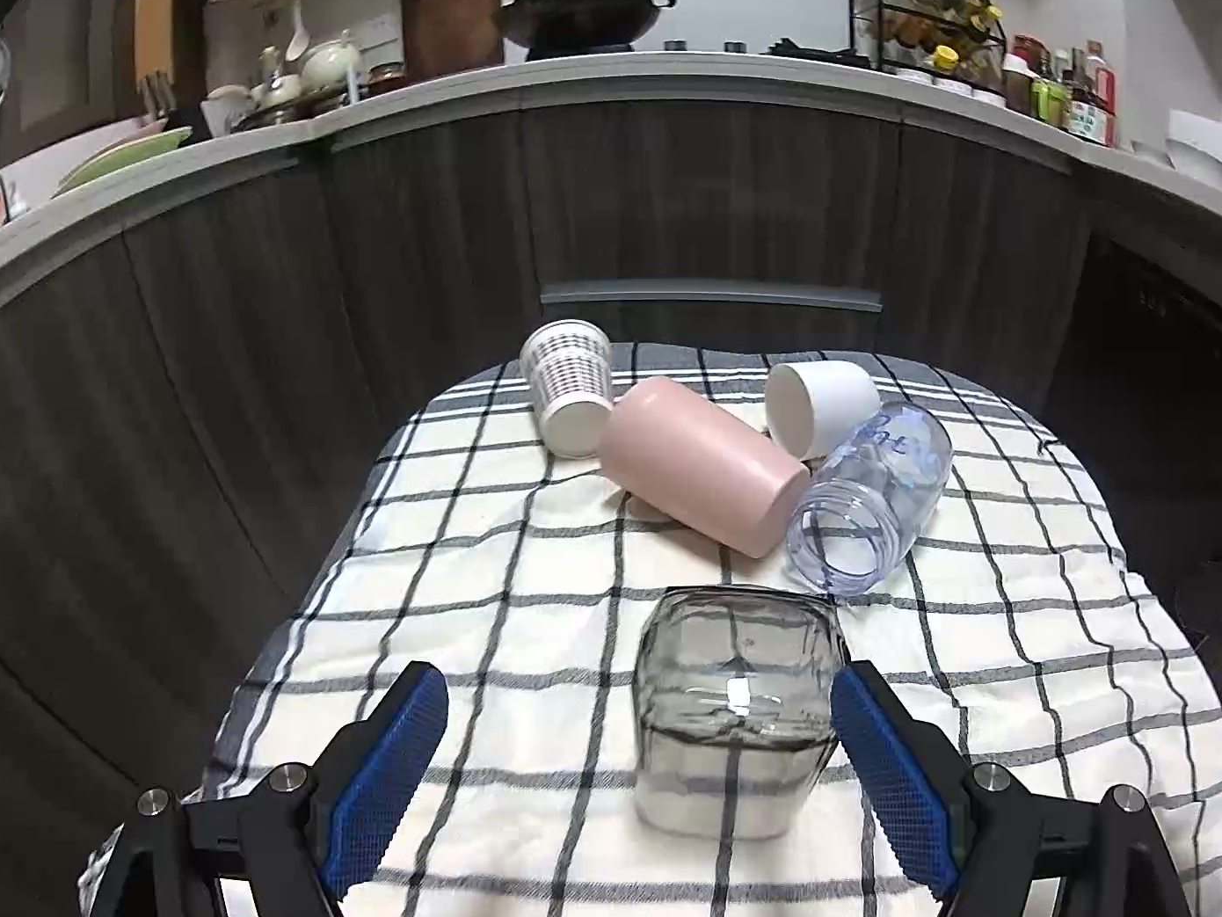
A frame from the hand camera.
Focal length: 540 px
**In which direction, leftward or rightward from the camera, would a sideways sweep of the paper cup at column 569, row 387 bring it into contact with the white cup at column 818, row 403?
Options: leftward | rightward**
rightward

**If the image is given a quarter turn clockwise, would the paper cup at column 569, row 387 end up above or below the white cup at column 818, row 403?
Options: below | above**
above

